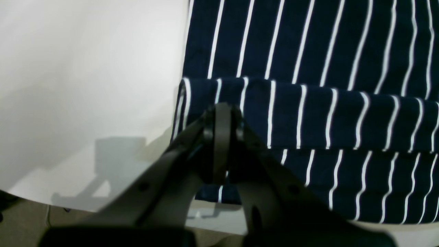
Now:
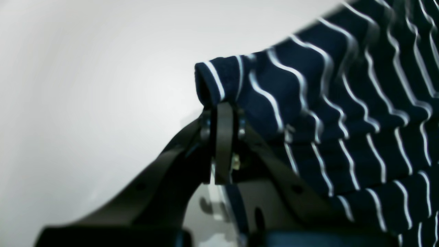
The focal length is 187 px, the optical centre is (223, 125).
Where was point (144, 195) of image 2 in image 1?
on the gripper
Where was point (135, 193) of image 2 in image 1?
on the gripper
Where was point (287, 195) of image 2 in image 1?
on the gripper
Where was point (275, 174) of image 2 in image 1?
on the gripper
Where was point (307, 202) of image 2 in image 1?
on the gripper
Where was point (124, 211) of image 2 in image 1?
on the gripper
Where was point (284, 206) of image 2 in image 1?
on the gripper
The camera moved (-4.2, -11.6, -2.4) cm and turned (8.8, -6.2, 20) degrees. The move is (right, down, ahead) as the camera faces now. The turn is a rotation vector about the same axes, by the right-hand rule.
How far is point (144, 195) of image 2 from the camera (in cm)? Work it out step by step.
In image 1: it moves with the camera, so can't triangulate
Estimated depth ≈ 5.8 cm
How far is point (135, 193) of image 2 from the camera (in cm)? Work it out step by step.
In image 1: it moves with the camera, so can't triangulate
Estimated depth ≈ 5.9 cm
